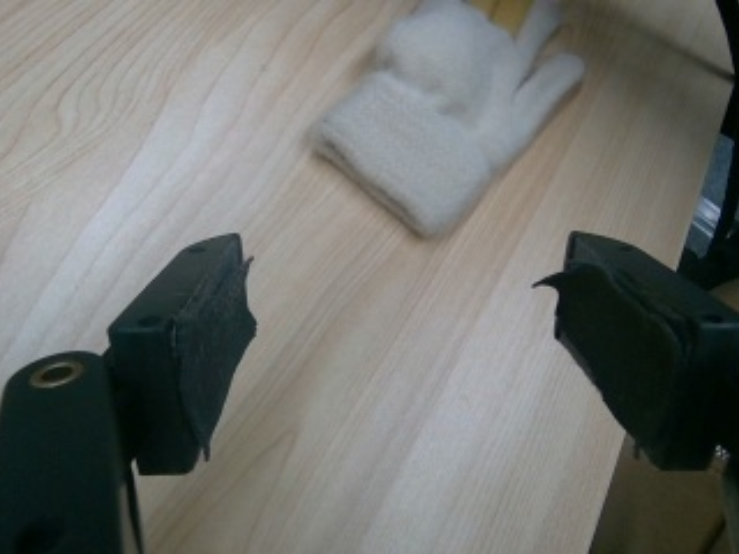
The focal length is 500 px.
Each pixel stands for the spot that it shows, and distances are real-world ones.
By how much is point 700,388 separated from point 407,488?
13.7 centimetres

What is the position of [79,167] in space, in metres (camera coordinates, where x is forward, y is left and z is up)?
(0.200, 0.117, 0.044)

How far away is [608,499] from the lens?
231 mm

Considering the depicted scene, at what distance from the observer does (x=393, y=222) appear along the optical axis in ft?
0.750

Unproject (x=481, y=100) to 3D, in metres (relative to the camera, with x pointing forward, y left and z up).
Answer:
(0.257, -0.057, 0.091)

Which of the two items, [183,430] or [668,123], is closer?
[183,430]

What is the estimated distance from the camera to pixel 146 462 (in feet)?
0.249

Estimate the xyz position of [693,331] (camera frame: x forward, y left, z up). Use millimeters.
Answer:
(69, -45, -8)

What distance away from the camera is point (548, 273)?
24.2cm

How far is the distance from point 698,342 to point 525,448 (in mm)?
152

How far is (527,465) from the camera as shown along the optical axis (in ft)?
0.668

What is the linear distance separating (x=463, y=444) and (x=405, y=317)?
0.184 ft

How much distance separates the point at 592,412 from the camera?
0.221 metres

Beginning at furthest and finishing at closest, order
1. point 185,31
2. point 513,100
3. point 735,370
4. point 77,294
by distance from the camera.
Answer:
point 513,100, point 185,31, point 77,294, point 735,370

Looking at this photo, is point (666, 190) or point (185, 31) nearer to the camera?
point (185, 31)

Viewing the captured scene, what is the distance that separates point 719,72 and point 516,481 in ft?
1.064

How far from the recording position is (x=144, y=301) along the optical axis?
0.253 feet

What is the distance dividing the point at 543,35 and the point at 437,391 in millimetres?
233

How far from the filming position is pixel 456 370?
21.0 centimetres

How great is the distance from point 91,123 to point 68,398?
7.17 inches

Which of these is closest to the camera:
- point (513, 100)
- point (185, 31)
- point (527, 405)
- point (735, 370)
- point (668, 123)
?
point (735, 370)

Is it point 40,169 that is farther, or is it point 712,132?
point 712,132

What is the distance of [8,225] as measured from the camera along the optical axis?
184 mm
